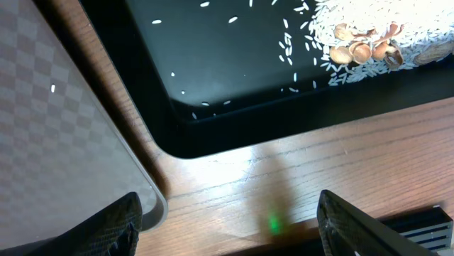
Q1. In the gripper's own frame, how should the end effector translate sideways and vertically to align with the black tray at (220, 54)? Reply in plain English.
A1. The sideways and vertical offset from the gripper's axis to the black tray at (220, 54) is 0.4 centimeters to the left and 4.8 centimeters up.

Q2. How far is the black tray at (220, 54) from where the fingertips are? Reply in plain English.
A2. The black tray at (220, 54) sits 12.3 centimeters from the gripper's fingertips.

